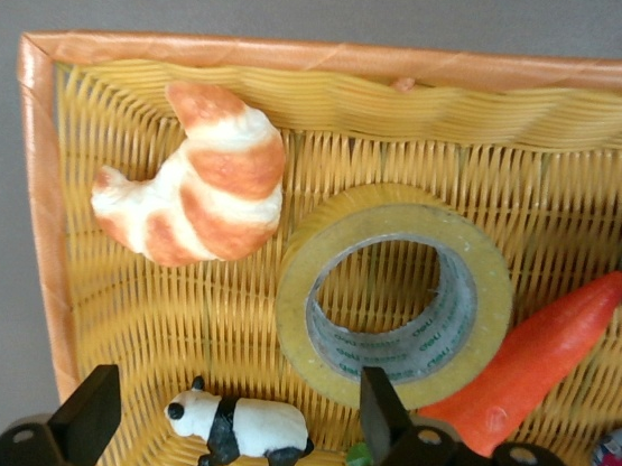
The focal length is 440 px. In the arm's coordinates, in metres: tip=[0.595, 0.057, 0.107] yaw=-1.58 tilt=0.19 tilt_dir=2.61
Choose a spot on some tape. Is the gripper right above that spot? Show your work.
Tape: pixel (291, 305)
Spot straight below the gripper: (266, 289)
Gap right in the picture ≈ 0.017 m
Gap up in the picture ≈ 0.012 m (as if seen from straight overhead; perspective puts the point's pixel below the landing spot)
Picture right, in the arm's axes = (cos(yaw), sin(yaw)) = (cos(-1.58), sin(-1.58)) = (-0.009, -1.000)
Picture up, in the arm's axes = (-sin(yaw), cos(yaw)) = (1.000, -0.009)
Move = gap right × picture right + gap up × picture up = 0.017 × (-0.009, -1.000) + 0.012 × (1.000, -0.009) = (0.012, -0.017) m
Target = tip + move = (0.595, 0.057) + (0.012, -0.017) = (0.607, 0.040) m
Distance to move = √(0.012² + (-0.017)²) = 0.021 m
Lined up (within 0.02 m)? 0.021 ≥ 0.02, so no
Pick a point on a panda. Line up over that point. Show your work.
Panda: pixel (241, 426)
Spot straight below the gripper: (266, 289)
Gap right in the picture ≈ -0.014 m
Gap up in the picture ≈ -0.077 m
Picture right, in the arm's axes = (cos(yaw), sin(yaw)) = (cos(-1.58), sin(-1.58)) = (-0.009, -1.000)
Picture up, in the arm's axes = (-sin(yaw), cos(yaw)) = (1.000, -0.009)
Move = gap right × picture right + gap up × picture up = -0.014 × (-0.009, -1.000) + (-0.077) × (1.000, -0.009) = (-0.077, 0.015) m
Target = tip + move = (0.595, 0.057) + (-0.077, 0.015) = (0.518, 0.072) m
Distance to move = √((-0.077)² + 0.015²) = 0.078 m
Lined up before moving (within 0.02 m)? 0.078 ≥ 0.02, so no
